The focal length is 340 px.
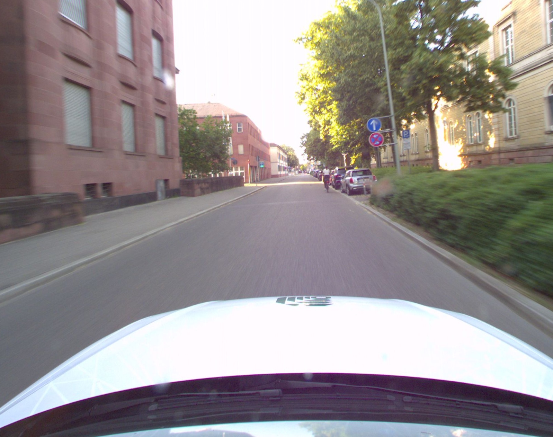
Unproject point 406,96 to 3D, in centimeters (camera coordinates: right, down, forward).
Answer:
(546, -504, 1317)

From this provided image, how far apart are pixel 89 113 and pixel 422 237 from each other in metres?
12.6

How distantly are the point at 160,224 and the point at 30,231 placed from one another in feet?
10.4

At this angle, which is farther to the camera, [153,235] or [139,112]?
[139,112]

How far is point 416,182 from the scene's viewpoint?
8.70 m

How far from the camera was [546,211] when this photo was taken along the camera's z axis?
163 inches

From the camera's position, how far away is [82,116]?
12.8m

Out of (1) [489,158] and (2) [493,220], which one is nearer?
(2) [493,220]

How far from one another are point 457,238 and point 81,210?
1034 cm

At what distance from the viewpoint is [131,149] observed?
16200 millimetres

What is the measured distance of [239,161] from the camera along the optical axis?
4630 cm

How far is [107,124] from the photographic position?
1361cm

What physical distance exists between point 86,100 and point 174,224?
6378 millimetres

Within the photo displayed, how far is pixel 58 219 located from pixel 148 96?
9.51 m

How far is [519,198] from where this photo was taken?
16.6 ft

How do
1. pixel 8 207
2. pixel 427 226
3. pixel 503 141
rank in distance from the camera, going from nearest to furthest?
pixel 427 226, pixel 8 207, pixel 503 141

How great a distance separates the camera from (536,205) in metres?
4.30

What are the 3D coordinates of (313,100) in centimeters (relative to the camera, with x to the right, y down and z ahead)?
(382, -1174, 3237)

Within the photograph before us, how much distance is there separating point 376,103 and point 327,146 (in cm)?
2585

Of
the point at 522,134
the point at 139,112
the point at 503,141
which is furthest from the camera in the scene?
the point at 503,141

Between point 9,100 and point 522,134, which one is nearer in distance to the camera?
point 9,100

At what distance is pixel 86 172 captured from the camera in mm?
12389

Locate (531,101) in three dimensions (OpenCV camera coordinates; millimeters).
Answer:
(20147, -9077, 24135)
